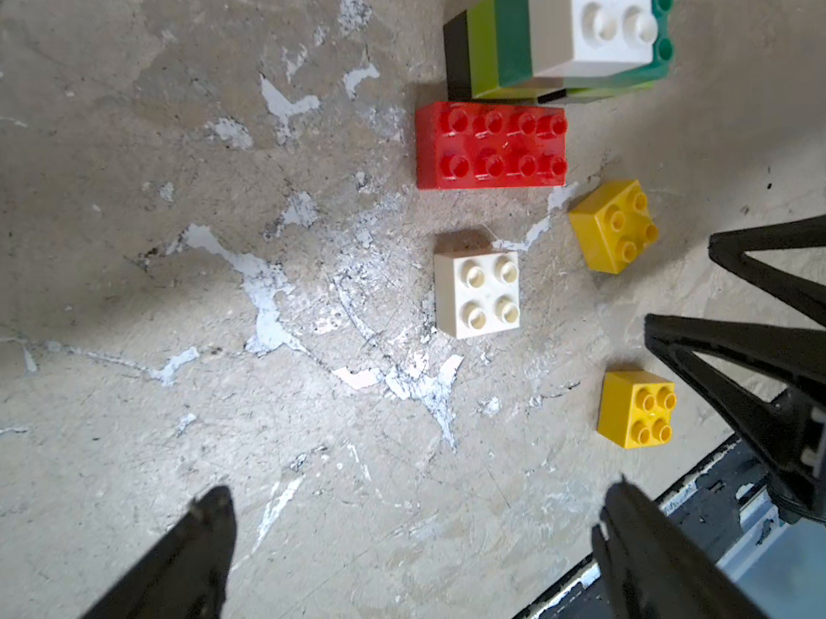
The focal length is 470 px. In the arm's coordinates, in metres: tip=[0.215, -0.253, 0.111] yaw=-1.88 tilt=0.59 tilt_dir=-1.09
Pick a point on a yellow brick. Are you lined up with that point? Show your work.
Yellow brick: at (637, 393)
Going straight down, the gripper lands at: (317, 367)
Gap right in the picture ≈ 0.158 m
Gap up in the picture ≈ -0.028 m
Picture right, in the arm's axes = (cos(yaw), sin(yaw)) = (cos(-1.88), sin(-1.88)) = (-0.304, -0.953)
Picture up, in the arm's axes = (-sin(yaw), cos(yaw)) = (0.953, -0.304)
Move = gap right × picture right + gap up × picture up = 0.158 × (-0.304, -0.953) + (-0.028) × (0.953, -0.304) = (-0.075, -0.142) m
Goal = tip + move = (0.215, -0.253) + (-0.075, -0.142) = (0.140, -0.395) m
Distance to move = √((-0.075)² + (-0.142)²) = 0.161 m
Lined up (within 0.02 m)? 0.161 ≥ 0.02, so no
